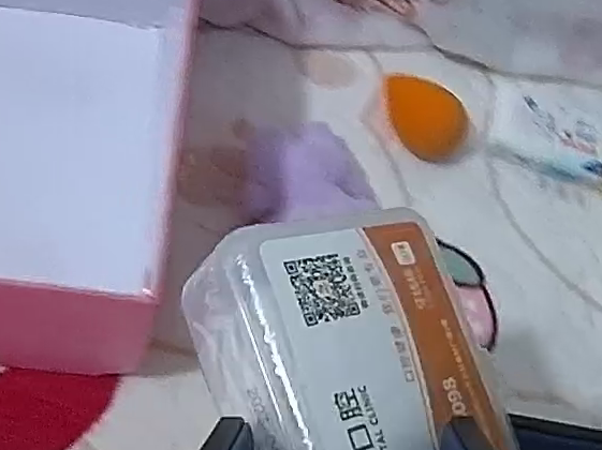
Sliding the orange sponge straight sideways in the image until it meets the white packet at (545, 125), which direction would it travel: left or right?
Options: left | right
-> right
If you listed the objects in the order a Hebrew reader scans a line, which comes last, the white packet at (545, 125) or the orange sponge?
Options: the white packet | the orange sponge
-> the orange sponge
